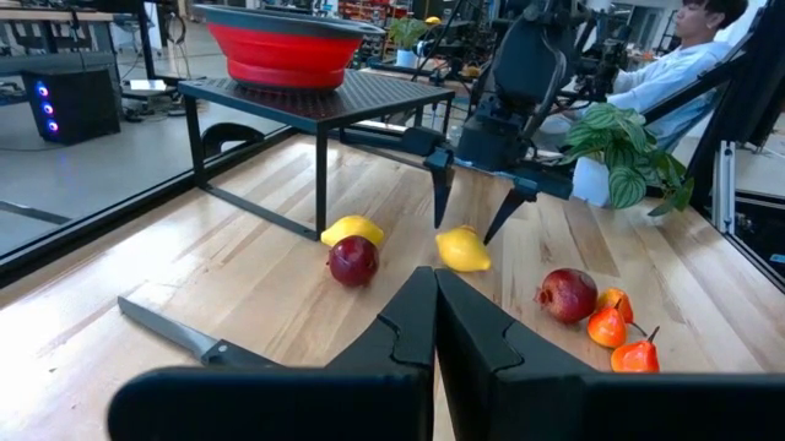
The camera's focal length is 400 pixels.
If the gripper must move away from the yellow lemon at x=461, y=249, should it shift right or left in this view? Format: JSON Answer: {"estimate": "left"}
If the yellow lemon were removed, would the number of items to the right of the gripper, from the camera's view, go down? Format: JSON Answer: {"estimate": "yes"}
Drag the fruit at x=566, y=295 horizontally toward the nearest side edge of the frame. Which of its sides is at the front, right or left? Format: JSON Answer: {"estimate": "right"}
